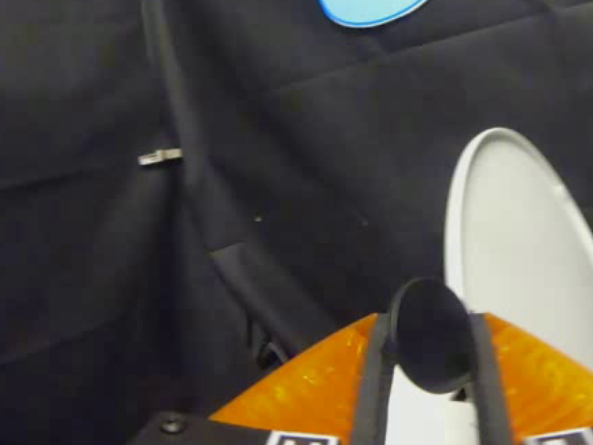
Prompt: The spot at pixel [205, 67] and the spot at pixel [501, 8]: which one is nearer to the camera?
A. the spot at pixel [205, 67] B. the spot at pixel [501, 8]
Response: B

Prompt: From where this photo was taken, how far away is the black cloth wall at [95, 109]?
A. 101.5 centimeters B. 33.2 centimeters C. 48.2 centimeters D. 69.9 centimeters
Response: A

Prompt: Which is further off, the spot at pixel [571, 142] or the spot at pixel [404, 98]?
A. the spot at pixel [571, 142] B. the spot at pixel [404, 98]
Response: B

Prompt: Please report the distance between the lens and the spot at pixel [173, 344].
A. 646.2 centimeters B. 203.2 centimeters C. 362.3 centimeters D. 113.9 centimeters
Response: D

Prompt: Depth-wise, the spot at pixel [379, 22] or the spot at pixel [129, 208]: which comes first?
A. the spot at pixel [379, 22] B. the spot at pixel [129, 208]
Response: A

